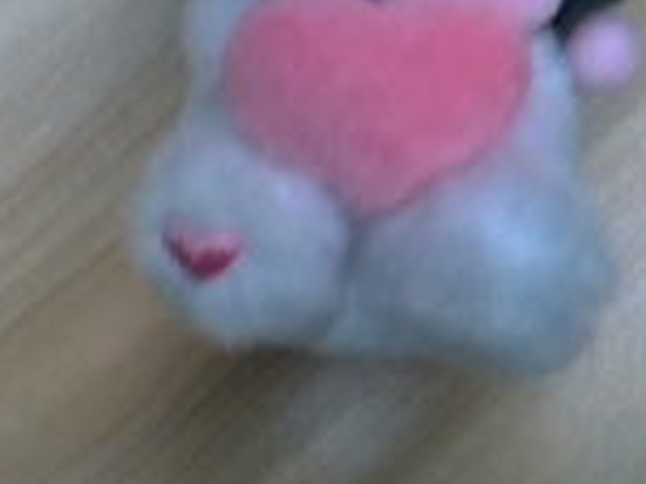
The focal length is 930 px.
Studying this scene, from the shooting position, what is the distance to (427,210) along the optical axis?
10.0 centimetres

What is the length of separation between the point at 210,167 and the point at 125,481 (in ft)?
0.209

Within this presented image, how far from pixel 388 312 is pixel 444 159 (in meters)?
0.018

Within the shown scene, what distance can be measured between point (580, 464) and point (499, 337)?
55mm

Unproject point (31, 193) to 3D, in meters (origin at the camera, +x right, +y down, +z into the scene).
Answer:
(-0.045, -0.008, 0.140)

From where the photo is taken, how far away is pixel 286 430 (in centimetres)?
14.4

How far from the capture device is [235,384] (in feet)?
0.470

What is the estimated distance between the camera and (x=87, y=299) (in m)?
0.141

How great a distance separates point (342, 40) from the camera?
97 millimetres

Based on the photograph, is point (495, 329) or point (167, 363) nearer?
point (495, 329)

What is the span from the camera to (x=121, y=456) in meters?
0.142

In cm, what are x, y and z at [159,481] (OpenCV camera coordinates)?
(-2.5, 3.7, 14.3)

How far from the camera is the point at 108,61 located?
140 mm

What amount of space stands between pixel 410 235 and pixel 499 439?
0.058 m

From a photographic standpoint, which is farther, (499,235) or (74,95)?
(74,95)

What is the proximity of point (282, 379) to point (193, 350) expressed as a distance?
0.048 feet

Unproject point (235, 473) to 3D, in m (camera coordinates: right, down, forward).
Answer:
(-0.014, 0.036, 0.144)

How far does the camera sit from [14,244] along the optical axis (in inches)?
5.52

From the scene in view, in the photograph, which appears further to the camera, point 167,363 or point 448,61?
point 167,363

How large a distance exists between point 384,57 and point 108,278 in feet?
0.212

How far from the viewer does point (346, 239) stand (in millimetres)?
103
